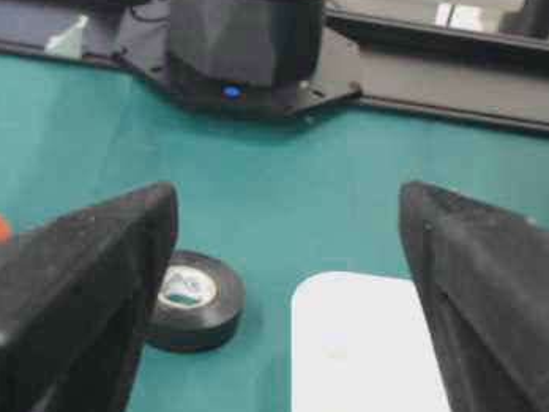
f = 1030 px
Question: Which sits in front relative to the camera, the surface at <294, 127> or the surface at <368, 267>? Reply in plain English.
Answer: The surface at <368, 267> sits closer.

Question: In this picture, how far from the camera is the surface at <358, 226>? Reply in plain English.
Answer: It's 5 inches away.

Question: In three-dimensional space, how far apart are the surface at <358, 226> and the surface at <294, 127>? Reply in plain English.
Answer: Roughly 27 inches.

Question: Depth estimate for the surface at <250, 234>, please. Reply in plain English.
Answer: I'd say 26 inches.

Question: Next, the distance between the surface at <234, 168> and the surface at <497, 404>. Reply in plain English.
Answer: Straight line: 26 inches.

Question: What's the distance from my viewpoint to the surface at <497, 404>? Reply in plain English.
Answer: Looks like 3 inches.

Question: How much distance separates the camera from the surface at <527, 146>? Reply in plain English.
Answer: Its depth is about 34 inches.

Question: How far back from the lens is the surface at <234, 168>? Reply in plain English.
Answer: Somewhere near 29 inches.

